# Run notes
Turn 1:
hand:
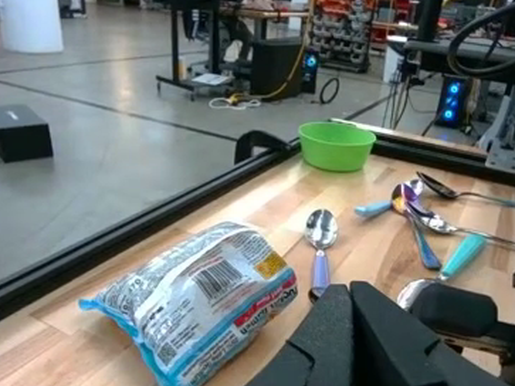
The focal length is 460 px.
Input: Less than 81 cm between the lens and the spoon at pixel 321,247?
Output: yep
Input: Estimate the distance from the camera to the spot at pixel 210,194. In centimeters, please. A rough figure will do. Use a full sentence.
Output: Looking through the camera, the spot at pixel 210,194 is about 56 cm away.
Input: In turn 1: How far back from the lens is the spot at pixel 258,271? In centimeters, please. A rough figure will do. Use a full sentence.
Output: The camera depth at the spot at pixel 258,271 is 33 cm.
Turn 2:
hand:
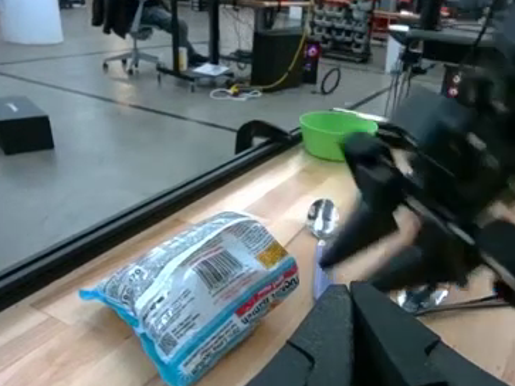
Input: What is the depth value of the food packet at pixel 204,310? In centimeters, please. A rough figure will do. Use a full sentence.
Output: The z-distance from the camera to the food packet at pixel 204,310 is 29 cm.
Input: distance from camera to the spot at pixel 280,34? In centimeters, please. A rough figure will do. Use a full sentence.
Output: The z-distance from the camera to the spot at pixel 280,34 is 426 cm.
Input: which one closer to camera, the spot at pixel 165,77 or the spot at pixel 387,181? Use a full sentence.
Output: Between the spot at pixel 165,77 and the spot at pixel 387,181, the one that comes first in depth is the spot at pixel 387,181.
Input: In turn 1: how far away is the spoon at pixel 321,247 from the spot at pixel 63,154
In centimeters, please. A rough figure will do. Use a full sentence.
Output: A string stretched from the spot at pixel 63,154 to the spoon at pixel 321,247 would measure 292 cm.
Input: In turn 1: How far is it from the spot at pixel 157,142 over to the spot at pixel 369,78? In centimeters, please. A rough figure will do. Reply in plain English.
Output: Straight-line distance, the spot at pixel 157,142 to the spot at pixel 369,78: 293 cm.
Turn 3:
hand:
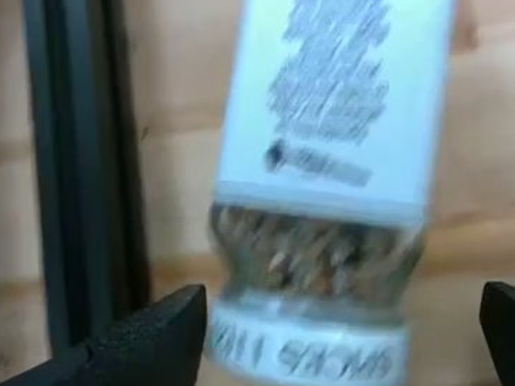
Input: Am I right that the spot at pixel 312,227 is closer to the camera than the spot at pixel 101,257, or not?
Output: yep
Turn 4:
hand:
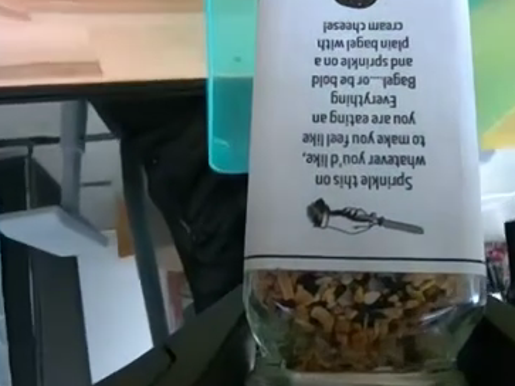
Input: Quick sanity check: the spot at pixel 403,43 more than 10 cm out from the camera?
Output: nope
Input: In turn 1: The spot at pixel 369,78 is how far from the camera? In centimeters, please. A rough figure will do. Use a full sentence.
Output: The spot at pixel 369,78 is at a depth of 524 cm.
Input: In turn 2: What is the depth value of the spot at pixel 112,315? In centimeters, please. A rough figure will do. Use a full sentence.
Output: The range from the camera to the spot at pixel 112,315 is 34 cm.
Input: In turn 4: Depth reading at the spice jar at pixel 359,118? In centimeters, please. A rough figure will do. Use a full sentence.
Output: The camera depth at the spice jar at pixel 359,118 is 7 cm.
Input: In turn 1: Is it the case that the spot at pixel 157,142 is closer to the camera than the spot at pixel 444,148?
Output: nope
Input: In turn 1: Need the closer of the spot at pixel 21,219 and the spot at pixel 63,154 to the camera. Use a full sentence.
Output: The nearer to the camera, of the spot at pixel 21,219 and the spot at pixel 63,154, is the spot at pixel 21,219.
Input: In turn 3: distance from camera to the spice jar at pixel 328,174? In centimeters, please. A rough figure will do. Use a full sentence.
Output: The spice jar at pixel 328,174 appears at a camera distance of 8 cm.
